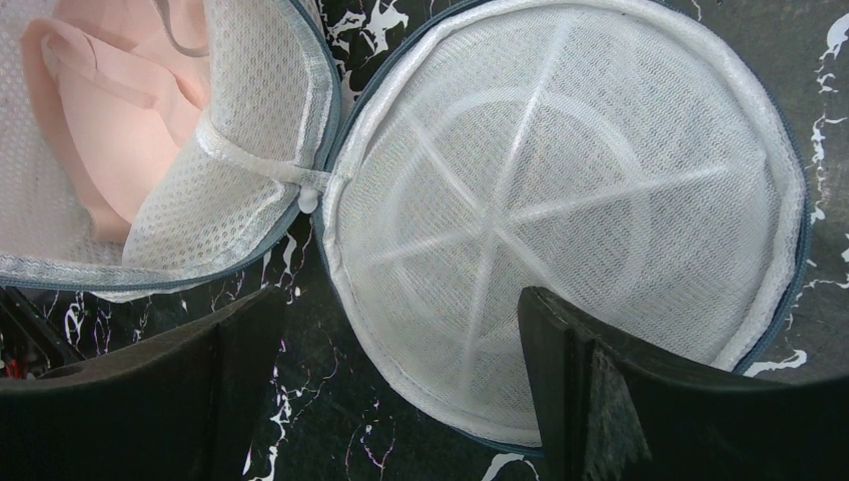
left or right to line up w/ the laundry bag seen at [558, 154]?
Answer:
Going by the photo, right.
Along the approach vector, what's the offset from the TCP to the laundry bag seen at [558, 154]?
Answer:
28 mm more.
